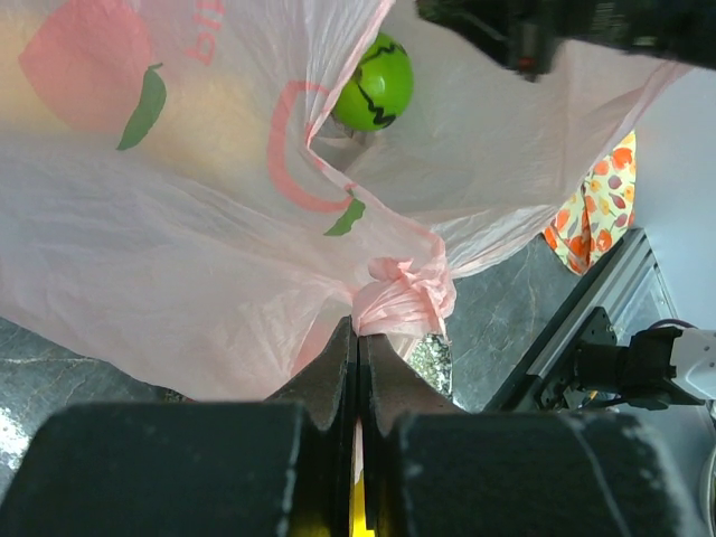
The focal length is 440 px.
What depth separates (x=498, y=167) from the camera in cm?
33.8

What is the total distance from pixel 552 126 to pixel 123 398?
0.359 m

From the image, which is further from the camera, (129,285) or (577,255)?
(577,255)

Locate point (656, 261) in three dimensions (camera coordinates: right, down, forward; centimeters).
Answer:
(51.8, -1.5, 77.0)

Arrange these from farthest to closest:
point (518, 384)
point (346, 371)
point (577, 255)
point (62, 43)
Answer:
point (577, 255) → point (518, 384) → point (62, 43) → point (346, 371)

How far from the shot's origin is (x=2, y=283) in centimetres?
26.0

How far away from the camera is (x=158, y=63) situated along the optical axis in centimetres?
25.9

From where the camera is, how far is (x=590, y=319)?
2.050ft

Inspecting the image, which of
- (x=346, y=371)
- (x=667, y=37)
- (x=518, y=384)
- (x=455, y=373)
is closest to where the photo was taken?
(x=346, y=371)

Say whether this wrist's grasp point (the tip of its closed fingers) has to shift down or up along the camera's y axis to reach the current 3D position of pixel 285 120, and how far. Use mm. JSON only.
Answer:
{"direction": "up", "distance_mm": 100}

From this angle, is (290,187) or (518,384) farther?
(518,384)

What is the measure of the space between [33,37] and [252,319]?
0.676 feet

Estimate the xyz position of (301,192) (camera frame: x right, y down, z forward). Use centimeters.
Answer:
(-3.4, -4.2, 23.8)

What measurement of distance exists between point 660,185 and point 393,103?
0.558 m

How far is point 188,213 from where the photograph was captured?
0.274m

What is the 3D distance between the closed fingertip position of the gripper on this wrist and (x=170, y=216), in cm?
18.4

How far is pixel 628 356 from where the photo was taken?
0.529 m

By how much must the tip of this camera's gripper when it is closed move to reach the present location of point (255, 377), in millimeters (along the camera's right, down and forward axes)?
(-65, 47, 118)

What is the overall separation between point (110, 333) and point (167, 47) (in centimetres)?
18.0

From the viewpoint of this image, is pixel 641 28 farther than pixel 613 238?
No

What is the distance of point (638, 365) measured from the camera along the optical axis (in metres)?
0.508

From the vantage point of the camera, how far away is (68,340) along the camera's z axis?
0.278 metres

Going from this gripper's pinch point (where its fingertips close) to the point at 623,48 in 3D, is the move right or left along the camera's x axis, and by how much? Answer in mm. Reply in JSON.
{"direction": "right", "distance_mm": 130}

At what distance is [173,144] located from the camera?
0.885 feet

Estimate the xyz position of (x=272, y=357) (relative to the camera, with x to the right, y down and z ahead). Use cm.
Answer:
(-5.5, 5.2, 26.2)

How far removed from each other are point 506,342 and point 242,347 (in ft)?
1.195

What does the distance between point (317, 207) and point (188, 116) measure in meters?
0.105
